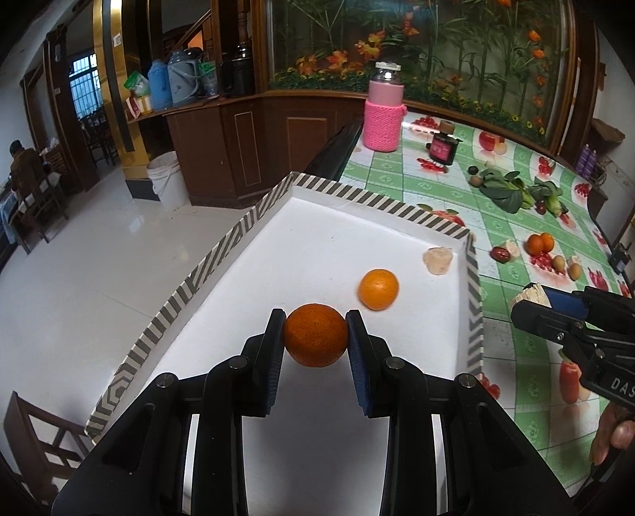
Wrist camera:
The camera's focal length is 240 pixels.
The camera is separated from the brown wooden cabinet at pixel column 254, row 149 by 1.34 meters.
The estimated depth of the white plastic bucket at pixel column 168, row 181 from the camera is 1.44 meters.
Measured point to point, the white plastic bucket at pixel column 168, row 181 and the surface at column 262, row 323 are 1.71 meters apart.
Straight-line distance, the pink label at pixel column 443, row 147 to the pink knitted sleeve at pixel column 384, row 113: 0.14 meters.
From where the picture was taken, the pink knitted sleeve at pixel column 384, row 113 is about 0.39 meters away.
In this photo, of the surface at column 179, row 182 and the surface at column 281, row 72, the one closer to the camera is the surface at column 281, row 72.
